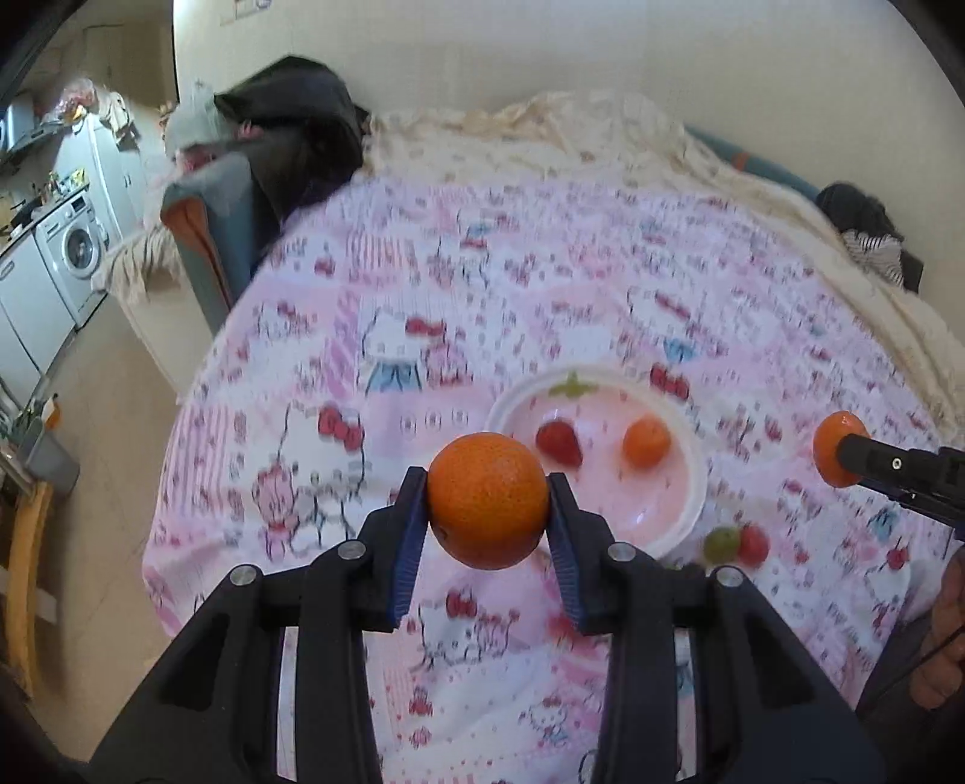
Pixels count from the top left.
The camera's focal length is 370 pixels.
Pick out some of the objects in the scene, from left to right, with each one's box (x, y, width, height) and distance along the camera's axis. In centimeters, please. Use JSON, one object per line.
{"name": "black cloth", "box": [215, 55, 153, 168], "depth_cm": 77.0}
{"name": "beige blanket", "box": [358, 91, 607, 353], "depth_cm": 110.4}
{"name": "pink plate", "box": [486, 366, 221, 192], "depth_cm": 28.0}
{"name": "red strawberry", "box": [536, 420, 47, 48], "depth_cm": 29.6}
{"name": "green fruit", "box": [703, 526, 38, 38], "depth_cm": 23.2}
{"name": "red strawberry", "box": [738, 523, 32, 45], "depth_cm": 22.4}

